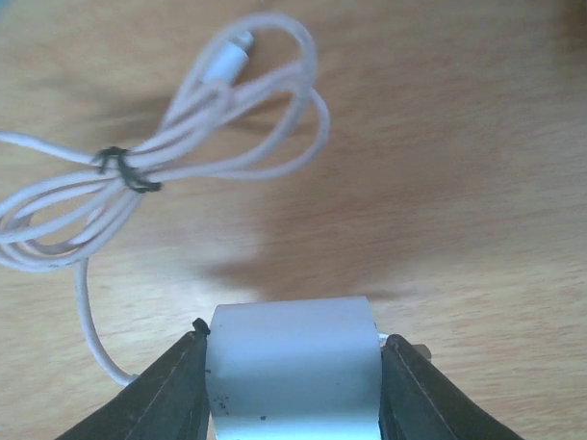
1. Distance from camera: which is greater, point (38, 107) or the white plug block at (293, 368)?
That would be point (38, 107).
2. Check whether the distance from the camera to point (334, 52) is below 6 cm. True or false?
false
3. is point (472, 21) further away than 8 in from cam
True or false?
false
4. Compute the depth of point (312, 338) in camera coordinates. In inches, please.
Roughly 3.7 in.
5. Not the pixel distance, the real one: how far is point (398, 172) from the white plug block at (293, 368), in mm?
Approximately 67 mm.
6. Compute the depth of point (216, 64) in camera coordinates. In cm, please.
Point (216, 64) sits about 11.0 cm away.
